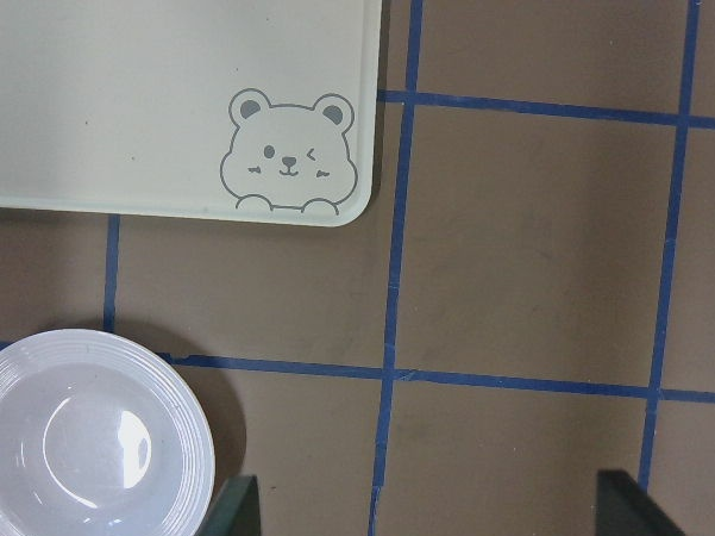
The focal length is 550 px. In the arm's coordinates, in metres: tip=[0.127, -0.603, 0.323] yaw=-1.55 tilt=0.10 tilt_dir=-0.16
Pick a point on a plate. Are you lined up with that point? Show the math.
Plate: pixel (107, 452)
Where the gripper would land: (391, 348)
Error right in the picture ≈ -0.251 m
Error up in the picture ≈ -0.085 m
Picture right, in the arm's axes = (cos(yaw), sin(yaw)) = (cos(-1.55), sin(-1.55)) = (0.021, -1.000)
Picture up, in the arm's axes = (-sin(yaw), cos(yaw)) = (1.000, 0.021)
Move = error right × picture right + error up × picture up = -0.251 × (0.021, -1.000) + (-0.085) × (1.000, 0.021) = (-0.090, 0.249) m
Goal = tip + move = (0.127, -0.603) + (-0.090, 0.249) = (0.037, -0.354) m
Length of the move = √((-0.090)² + 0.249²) = 0.265 m
Lined up (within 0.02 m)? 0.265 ≥ 0.02, so no
